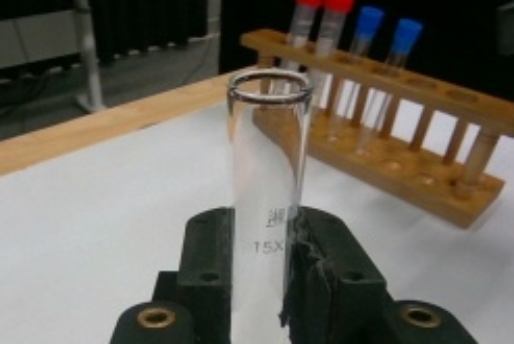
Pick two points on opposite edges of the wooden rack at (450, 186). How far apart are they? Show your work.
Actual span ≈ 8.5 cm
Edge pixels: (355, 175), (389, 72)
Apparent span = √((389 − 355)² + (175 − 72)²) = 108 px
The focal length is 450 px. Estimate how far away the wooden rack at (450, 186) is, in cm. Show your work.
Depth = focal length × actual span ÷ apparent span = 450 × 8.5 ÷ 108 = 35.4 cm
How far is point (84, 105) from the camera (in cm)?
185.3
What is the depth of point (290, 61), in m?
0.393
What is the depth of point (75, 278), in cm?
28.2
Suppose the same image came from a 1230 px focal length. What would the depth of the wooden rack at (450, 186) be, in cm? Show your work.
Depth = focal length × actual span ÷ apparent span = 1230 × 8.5 ÷ 108 = 96.8 cm
